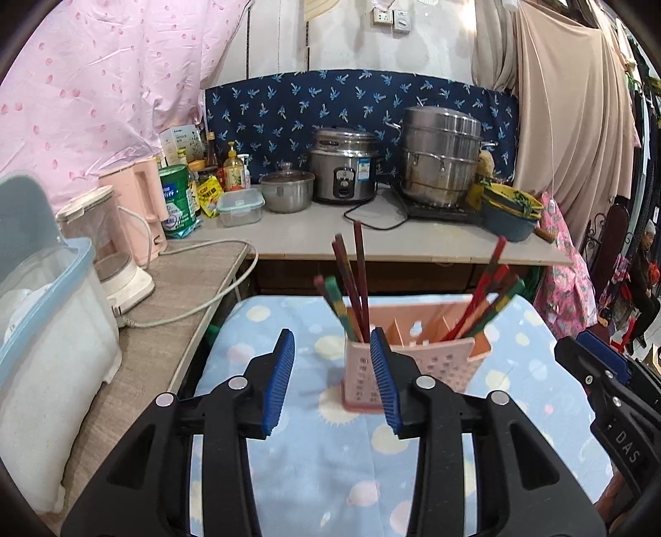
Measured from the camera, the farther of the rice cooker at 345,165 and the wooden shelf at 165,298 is the rice cooker.
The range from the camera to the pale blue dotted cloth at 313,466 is 9 inches.
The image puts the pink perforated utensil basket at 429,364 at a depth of 10 inches.
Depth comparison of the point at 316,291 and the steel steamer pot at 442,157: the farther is the point at 316,291.
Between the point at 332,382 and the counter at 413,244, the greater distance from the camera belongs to the counter at 413,244.
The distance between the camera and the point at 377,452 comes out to 10 inches.
